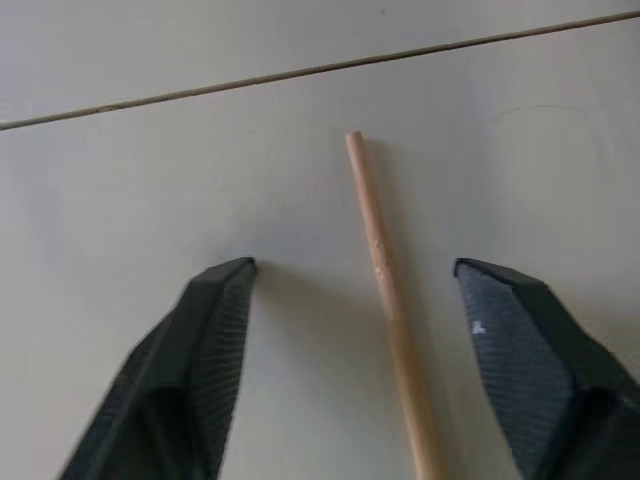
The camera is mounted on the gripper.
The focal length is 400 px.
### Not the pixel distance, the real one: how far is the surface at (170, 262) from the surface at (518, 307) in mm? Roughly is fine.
about 84mm

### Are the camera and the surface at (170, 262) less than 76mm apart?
no

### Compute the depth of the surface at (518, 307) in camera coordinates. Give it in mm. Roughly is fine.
about 73mm

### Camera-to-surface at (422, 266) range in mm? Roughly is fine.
about 107mm

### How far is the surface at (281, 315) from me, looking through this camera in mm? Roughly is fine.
about 104mm

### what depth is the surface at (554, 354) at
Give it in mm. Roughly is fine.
about 63mm

